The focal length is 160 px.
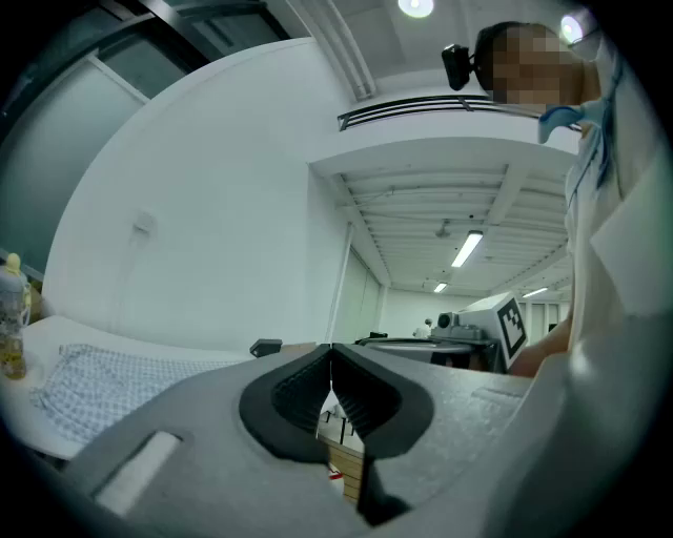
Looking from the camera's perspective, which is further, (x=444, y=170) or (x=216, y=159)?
(x=444, y=170)

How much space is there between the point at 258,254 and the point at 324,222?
957 mm

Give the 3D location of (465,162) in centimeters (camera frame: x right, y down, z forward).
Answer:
(116.0, -92.2, 100.4)

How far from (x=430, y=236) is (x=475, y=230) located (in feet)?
2.977

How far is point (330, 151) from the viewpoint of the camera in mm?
1350

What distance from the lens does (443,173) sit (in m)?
1.414

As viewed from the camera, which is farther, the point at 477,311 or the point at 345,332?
the point at 345,332

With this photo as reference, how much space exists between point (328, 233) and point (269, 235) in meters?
0.881

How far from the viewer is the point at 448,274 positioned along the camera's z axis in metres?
3.710

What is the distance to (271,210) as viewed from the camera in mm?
1117

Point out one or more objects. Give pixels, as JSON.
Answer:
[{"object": "pants", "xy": [95, 384]}]

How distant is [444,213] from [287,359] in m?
2.612

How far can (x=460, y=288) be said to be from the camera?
13.759 feet

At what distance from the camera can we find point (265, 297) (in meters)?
1.119

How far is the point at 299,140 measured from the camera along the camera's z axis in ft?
4.199

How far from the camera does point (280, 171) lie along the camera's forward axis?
114.1cm

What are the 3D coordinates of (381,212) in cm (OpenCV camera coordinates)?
(74.1, -84.0, 233.4)

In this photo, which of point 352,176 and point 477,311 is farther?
point 352,176
